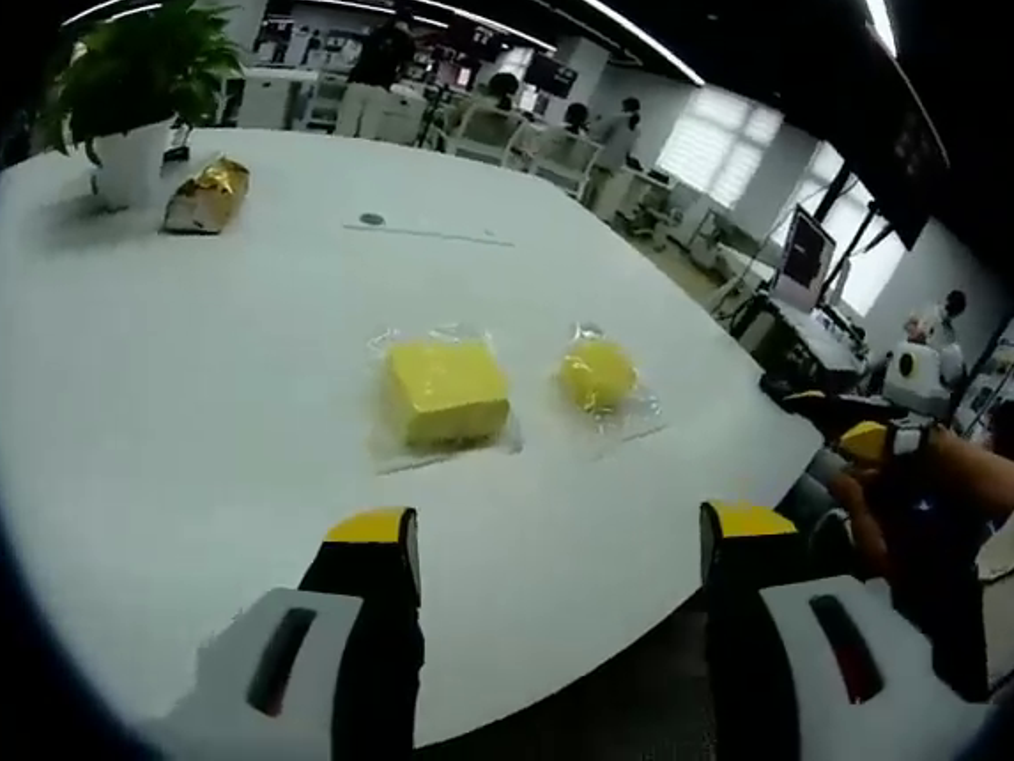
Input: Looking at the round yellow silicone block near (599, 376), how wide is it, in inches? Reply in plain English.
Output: It's about 3.0 inches across.
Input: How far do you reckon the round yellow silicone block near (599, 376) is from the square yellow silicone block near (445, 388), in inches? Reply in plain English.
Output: That's roughly 6.5 inches.
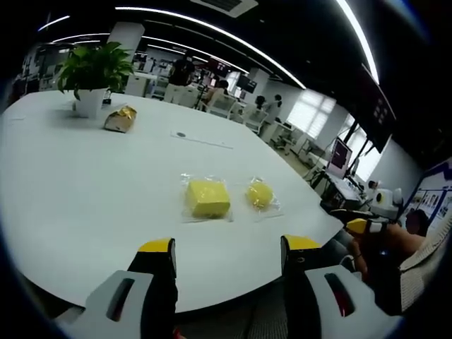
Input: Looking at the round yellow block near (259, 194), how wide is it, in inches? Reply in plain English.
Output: It's about 3.1 inches across.
